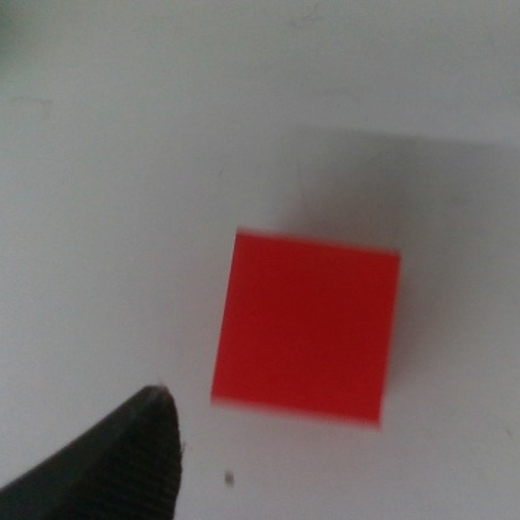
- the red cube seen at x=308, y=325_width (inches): 1.9
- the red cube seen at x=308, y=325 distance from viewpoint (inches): 7.5
